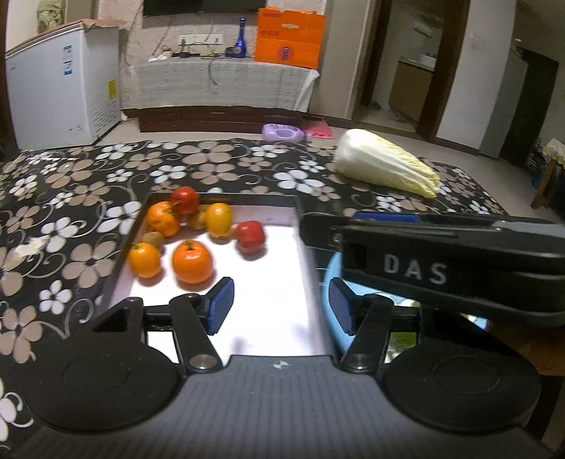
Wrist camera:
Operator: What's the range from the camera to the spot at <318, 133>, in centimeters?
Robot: 183.6 centimeters
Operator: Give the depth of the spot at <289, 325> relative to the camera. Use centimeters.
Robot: 21.8 centimeters
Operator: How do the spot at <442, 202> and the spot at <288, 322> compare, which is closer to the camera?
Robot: The spot at <288, 322>
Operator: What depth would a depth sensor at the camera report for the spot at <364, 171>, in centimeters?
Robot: 41.5 centimeters
